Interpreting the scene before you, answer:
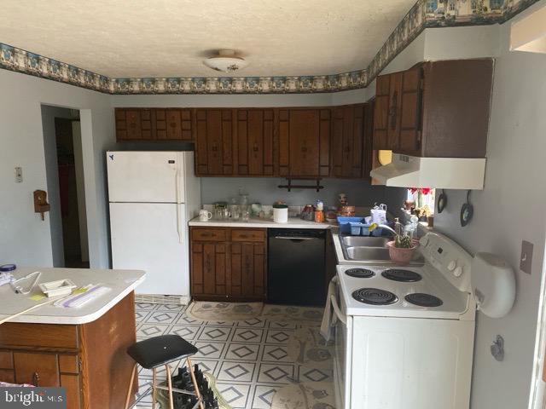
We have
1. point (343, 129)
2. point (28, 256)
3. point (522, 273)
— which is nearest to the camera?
point (522, 273)

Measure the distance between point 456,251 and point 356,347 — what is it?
723 millimetres

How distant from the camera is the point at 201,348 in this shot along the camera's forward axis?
10.8 feet

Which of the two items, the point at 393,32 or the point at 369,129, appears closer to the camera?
the point at 393,32

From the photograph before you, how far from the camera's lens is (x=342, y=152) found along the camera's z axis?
4133mm

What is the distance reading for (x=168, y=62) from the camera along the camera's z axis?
3504 mm

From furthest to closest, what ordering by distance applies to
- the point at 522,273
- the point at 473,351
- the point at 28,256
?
1. the point at 28,256
2. the point at 473,351
3. the point at 522,273

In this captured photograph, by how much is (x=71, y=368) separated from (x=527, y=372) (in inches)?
78.6

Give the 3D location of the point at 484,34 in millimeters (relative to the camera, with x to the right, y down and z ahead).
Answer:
(999, -805, 1873)

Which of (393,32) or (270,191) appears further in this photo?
(270,191)

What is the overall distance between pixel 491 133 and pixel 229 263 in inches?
116

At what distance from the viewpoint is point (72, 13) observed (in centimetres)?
222

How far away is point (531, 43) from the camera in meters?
1.17

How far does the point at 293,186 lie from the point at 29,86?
2.66 metres

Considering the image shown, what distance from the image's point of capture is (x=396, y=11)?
86.7 inches

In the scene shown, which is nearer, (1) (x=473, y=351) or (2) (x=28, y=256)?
(1) (x=473, y=351)

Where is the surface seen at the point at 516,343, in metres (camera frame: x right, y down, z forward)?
(0.96, 0.55, 1.56)

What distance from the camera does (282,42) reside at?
2.84 metres

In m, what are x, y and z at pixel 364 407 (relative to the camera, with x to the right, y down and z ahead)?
(0.46, 1.03, 2.00)

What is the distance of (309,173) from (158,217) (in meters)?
1.65

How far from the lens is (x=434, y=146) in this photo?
1.90 m

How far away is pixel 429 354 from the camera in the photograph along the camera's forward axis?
6.39ft

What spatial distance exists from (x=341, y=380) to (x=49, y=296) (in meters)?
1.65
